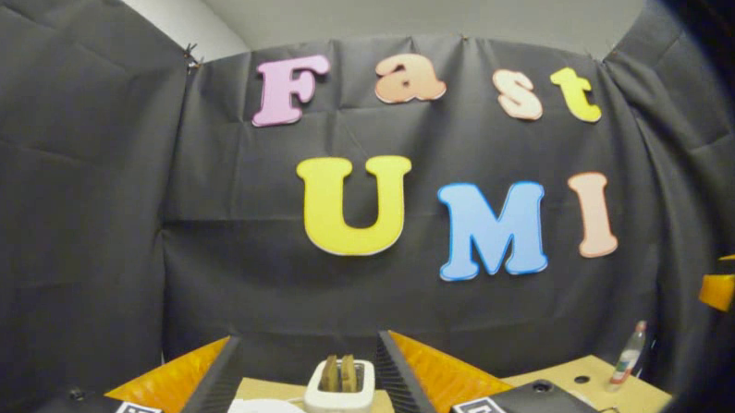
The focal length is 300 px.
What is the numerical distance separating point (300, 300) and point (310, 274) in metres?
0.098

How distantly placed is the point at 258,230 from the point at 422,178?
21.72 inches

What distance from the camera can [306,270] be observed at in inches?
33.79

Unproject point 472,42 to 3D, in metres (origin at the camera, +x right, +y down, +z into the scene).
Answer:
(0.479, -0.751, 0.994)

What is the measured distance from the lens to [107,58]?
1.968 ft

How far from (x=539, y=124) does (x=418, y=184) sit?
542 millimetres

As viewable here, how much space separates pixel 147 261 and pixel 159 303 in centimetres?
20.2

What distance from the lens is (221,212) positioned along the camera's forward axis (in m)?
0.928

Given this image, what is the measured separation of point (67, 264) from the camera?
18.98 inches

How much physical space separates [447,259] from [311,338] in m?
0.493

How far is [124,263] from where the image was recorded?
72.1cm

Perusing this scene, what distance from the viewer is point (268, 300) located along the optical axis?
33.25 inches

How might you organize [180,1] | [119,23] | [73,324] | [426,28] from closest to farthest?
1. [73,324]
2. [119,23]
3. [180,1]
4. [426,28]

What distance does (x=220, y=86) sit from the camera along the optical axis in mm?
1101

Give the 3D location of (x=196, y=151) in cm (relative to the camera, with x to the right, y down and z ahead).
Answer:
(-67.3, -25.7, 101.8)

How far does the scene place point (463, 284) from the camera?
0.823 meters

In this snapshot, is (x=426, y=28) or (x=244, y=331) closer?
(x=244, y=331)

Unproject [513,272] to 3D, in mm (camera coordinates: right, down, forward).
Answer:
(460, 219, 813)

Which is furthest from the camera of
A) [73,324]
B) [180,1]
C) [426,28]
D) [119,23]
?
[426,28]

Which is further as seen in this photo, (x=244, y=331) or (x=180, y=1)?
(x=180, y=1)

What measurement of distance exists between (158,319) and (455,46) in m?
1.691

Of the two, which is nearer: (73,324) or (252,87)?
(73,324)

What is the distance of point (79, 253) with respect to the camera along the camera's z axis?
53.4 cm
